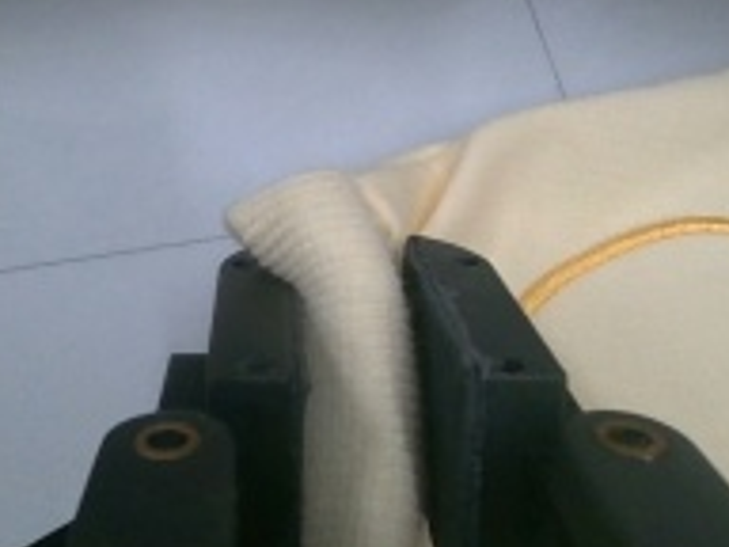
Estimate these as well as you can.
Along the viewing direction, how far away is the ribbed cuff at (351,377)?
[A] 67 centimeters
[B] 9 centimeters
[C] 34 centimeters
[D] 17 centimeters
[B] 9 centimeters
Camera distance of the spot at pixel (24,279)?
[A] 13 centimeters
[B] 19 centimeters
[A] 13 centimeters
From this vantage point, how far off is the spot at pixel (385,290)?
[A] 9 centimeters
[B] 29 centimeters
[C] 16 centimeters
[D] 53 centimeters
[A] 9 centimeters
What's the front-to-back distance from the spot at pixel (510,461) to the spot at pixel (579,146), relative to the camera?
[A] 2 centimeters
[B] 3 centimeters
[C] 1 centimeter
[B] 3 centimeters
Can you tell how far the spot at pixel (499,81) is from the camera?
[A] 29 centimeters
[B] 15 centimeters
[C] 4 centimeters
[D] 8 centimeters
[B] 15 centimeters
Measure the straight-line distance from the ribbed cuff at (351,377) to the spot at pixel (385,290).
1 centimeter
